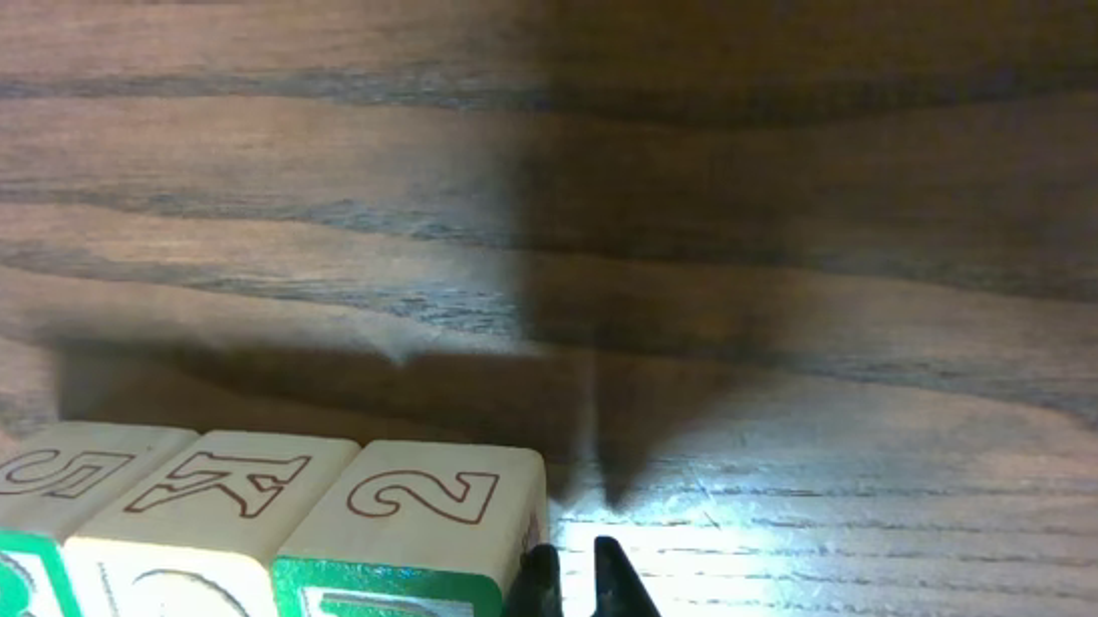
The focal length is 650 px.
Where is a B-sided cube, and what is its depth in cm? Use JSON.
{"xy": [394, 569], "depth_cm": 8.0}
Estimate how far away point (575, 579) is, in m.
0.080
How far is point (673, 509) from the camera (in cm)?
10.3
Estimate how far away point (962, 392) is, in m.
0.089
